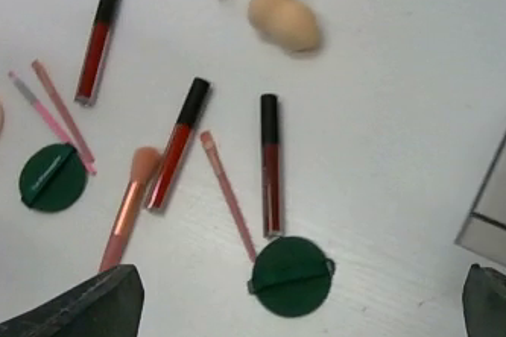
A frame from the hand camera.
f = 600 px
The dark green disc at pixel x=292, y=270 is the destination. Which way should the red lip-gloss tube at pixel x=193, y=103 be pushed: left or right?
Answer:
right
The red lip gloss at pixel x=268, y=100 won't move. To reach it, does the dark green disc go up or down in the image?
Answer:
up
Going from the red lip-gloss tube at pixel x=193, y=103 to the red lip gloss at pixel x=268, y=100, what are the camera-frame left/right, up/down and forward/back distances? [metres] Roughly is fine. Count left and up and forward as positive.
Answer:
(-0.05, +0.00, -0.01)
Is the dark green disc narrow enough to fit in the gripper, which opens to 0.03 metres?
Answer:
nope
